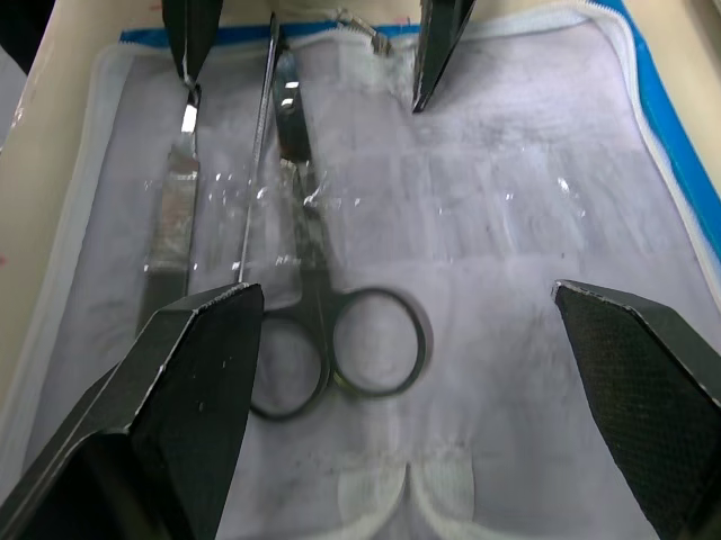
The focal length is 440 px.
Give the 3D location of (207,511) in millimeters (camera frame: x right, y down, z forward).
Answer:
(-24, 38, 67)

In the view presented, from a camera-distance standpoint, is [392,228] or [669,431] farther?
[392,228]

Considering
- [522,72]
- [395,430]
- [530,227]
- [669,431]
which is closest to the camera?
[669,431]

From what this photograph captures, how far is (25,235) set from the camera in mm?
125

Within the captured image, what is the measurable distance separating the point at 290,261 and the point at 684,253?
10.3cm

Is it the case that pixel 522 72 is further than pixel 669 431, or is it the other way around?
pixel 522 72

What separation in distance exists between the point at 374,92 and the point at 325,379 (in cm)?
9.3

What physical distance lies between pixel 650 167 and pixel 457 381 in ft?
0.28

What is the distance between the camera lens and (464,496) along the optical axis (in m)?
0.09

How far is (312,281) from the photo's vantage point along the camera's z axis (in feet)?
0.37

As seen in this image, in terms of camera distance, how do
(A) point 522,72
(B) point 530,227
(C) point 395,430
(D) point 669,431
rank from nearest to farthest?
(D) point 669,431 → (C) point 395,430 → (B) point 530,227 → (A) point 522,72

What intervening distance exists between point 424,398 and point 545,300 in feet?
0.13

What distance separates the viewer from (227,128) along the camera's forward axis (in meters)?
0.14

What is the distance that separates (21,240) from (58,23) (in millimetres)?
96

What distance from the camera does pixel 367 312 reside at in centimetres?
11.0

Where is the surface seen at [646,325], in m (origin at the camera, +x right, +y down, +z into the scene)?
(0.045, 0.010, 0.070)

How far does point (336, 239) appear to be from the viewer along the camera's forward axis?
0.389ft

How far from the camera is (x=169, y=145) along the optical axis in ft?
0.44

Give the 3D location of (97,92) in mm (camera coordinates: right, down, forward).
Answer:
(-89, -58, 147)

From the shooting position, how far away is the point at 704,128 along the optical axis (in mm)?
144

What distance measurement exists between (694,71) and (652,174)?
0.06 meters

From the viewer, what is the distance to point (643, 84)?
0.14 m

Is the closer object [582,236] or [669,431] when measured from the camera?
[669,431]
